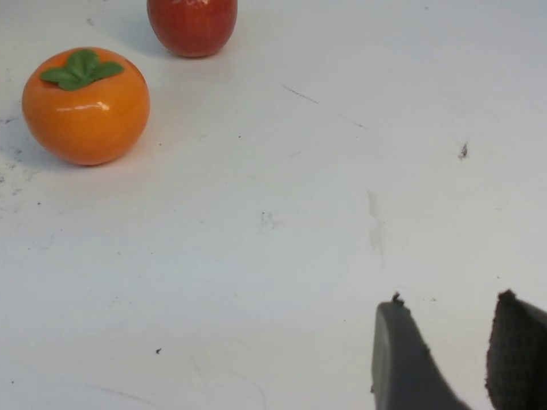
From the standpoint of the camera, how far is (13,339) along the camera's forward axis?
0.255 m

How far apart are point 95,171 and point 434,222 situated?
0.745 ft

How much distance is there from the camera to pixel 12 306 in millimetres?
269

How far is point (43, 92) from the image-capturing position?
326mm

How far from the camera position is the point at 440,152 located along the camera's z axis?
1.223 ft

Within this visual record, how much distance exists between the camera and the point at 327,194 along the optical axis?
0.339 meters

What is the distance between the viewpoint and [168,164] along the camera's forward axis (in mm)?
362

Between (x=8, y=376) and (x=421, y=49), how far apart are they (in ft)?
1.408

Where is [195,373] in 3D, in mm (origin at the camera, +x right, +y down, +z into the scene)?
(-37, 80, 242)

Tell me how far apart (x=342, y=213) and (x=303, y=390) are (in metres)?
0.122

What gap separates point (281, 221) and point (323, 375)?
105 mm

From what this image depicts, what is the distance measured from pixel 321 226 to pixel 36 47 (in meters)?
0.358

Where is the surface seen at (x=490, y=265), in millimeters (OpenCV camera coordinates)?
(121, 34, 295)

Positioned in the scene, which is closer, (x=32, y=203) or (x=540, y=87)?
(x=32, y=203)

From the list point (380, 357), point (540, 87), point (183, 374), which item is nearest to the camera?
point (380, 357)

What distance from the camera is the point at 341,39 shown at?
1.677 ft

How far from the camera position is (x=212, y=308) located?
0.887ft

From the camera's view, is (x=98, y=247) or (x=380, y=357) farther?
(x=98, y=247)

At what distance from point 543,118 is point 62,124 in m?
0.347

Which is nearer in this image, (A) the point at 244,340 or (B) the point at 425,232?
(A) the point at 244,340

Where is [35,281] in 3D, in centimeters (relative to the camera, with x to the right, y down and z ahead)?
(-13.3, 4.3, 28.3)

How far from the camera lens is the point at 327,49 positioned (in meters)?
0.494

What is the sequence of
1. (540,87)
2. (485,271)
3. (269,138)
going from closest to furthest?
(485,271) < (269,138) < (540,87)
